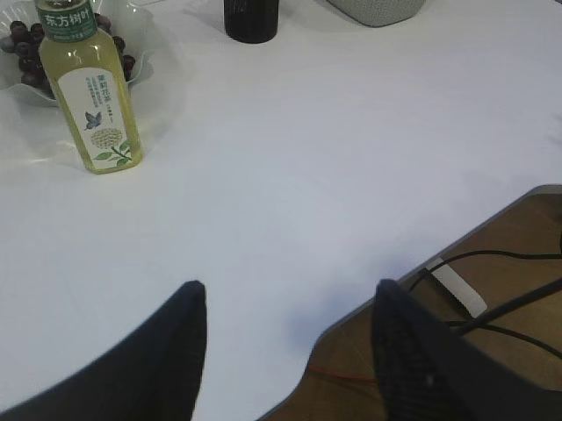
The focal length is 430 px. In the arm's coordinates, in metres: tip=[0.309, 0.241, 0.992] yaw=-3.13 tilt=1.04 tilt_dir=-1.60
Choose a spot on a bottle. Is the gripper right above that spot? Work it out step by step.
Bottle: pixel (81, 60)
Spot straight below the gripper: below the image
Error right in the image ≈ -0.162 m
Error up in the image ≈ 0.262 m
Image right, in the arm's axes = (cos(yaw), sin(yaw)) = (cos(-3.13), sin(-3.13)) = (-1.000, -0.012)
Image up, in the arm's axes = (-sin(yaw), cos(yaw)) = (0.012, -1.000)
Move = error right × image right + error up × image up = -0.162 × (-1.000, -0.012) + 0.262 × (0.012, -1.000) = (0.165, -0.260) m
New position = tip + move = (0.309, 0.241) + (0.165, -0.260) = (0.474, -0.019) m
Length of the move = √(0.165² + (-0.260)²) = 0.308 m
Lined up (within 0.02 m)? 0.308 ≥ 0.02, so no
